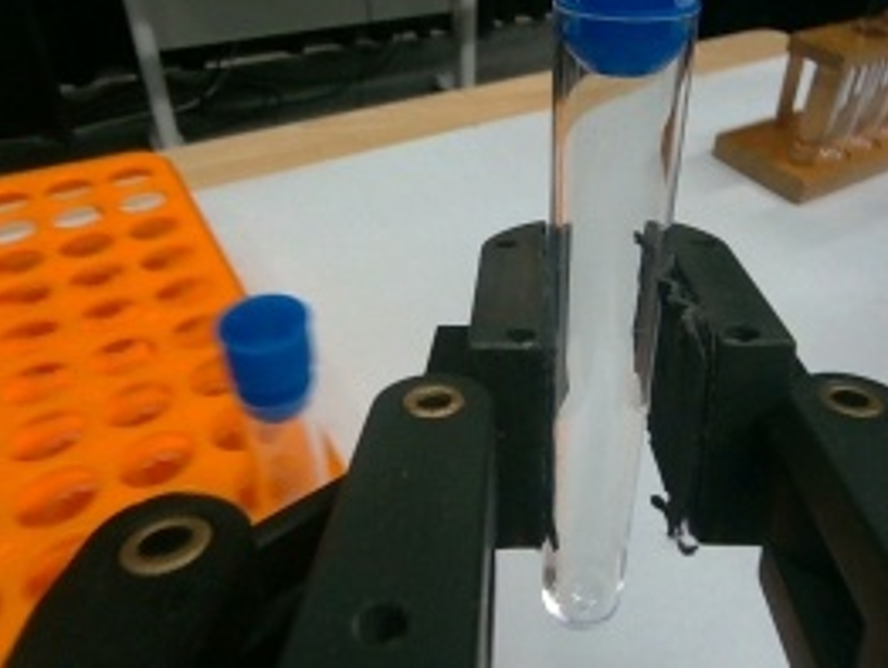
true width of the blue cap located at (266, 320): 0.013 m
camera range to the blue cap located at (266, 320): 0.129 m
